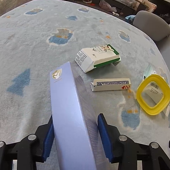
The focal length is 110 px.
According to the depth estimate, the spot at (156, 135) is 17.1 centimetres from the camera.
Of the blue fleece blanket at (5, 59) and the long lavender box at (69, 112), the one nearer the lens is the long lavender box.
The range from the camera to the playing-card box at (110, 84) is 18.7 centimetres.
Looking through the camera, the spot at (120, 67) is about 24.3 centimetres away.
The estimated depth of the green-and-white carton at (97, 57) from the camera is 19.2 centimetres.
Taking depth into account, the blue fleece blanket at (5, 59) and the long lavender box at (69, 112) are 16.9 centimetres apart.
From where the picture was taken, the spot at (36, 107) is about 13.8 centimetres away.
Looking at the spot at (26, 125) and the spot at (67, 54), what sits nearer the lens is the spot at (26, 125).
